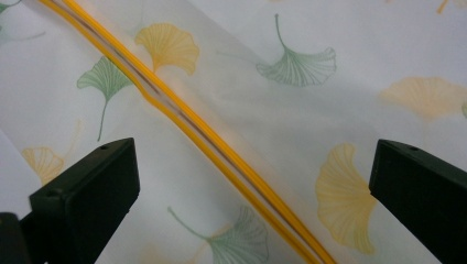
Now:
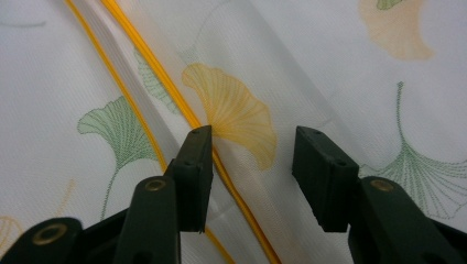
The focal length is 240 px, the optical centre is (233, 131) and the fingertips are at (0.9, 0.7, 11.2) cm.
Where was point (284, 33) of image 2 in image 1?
out of view
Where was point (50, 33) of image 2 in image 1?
[49, 37]
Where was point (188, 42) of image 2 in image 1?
[136, 22]
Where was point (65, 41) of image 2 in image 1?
[60, 38]
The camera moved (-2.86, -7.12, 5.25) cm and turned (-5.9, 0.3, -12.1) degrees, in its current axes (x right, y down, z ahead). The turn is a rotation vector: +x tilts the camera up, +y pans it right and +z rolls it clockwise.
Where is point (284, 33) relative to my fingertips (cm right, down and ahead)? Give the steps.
In image 1: out of view, so can't triangulate
Estimated depth ≈ 11.8 cm
Right of the camera = (x − centre x) × depth / focal length = (284 − 233) × 11.8 / 240 = 2.5 cm
Down from the camera = (y − centre y) × depth / focal length = (33 − 131) × 11.8 / 240 = -4.8 cm
From the fingertips = (right, down, depth) − fingertips = (2.5, -4.8, 11.8) − (0.9, 0.7, 11.2) = (1.6, -5.5, 0.6) cm
Between the fingers? no
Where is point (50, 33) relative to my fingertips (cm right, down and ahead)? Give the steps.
In image 1: (49, 37)
Lens distortion: small
Corrected for the turn = (49, 37) rotated by (5.9, -0.3, 12.1) degrees = (64, -33)
Parallax in y = -33 − 33 = -66 px
Pixels from centre = -33 − 131 = -164 px
Depth = (focal length × move down − pixels from centre × move ahead) / parallax = (240 × (-7.12) − (-164) × 5.25) / (-66) = (-1708.8 − (-861)) / (-66) = -847.8 / (-66) = 12.8 cm
Right of the camera = (x − centre x) × depth / focal length = (50 − 233) × 12.8 / 240 = -9.8 cm
Down from the camera = (y − centre y) × depth / focal length = (33 − 131) × 12.8 / 240 = -5.2 cm
From the fingertips = (right, down, depth) − fingertips = (-9.8, -5.2, 12.8) − (0.9, 0.7, 11.2) = (-10.7, -5.9, 1.6) cm
Between the fingers? no
